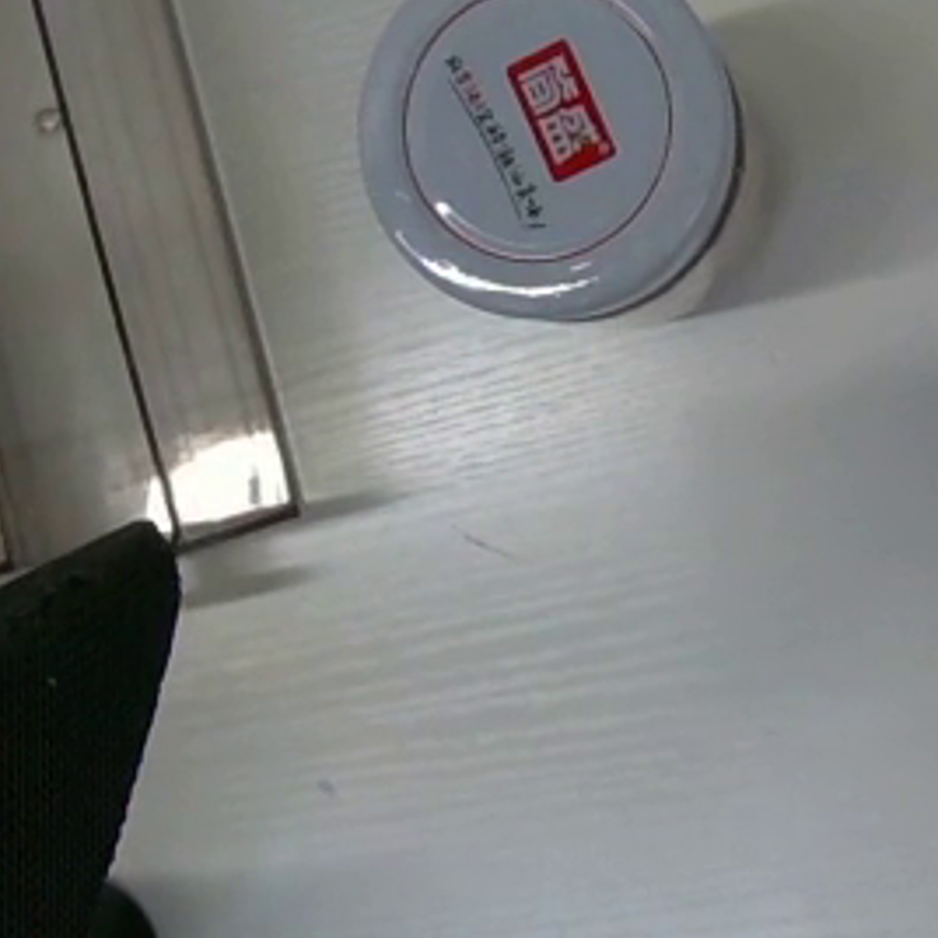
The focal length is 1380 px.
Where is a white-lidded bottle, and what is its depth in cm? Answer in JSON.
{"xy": [547, 113], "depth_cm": 21.8}
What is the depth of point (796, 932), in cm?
31.1
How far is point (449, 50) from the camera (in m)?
0.221
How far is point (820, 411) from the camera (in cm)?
30.6
